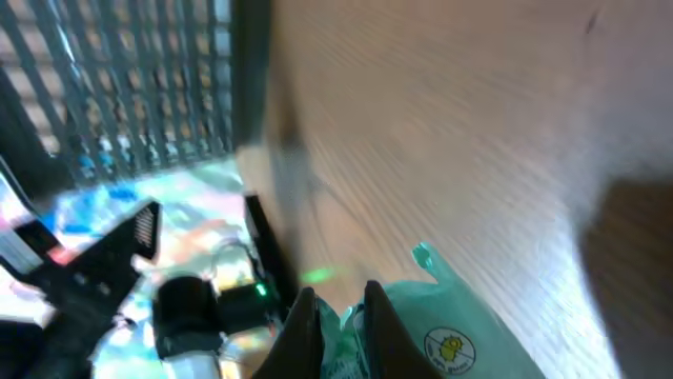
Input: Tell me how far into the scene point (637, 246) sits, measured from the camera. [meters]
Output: 0.088m
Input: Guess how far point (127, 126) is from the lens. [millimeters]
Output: 380mm
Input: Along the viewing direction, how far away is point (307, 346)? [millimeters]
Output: 64mm
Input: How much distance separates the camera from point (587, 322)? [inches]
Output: 4.0in
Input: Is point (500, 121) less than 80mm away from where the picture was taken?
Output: No
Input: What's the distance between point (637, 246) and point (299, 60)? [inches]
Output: 10.6in
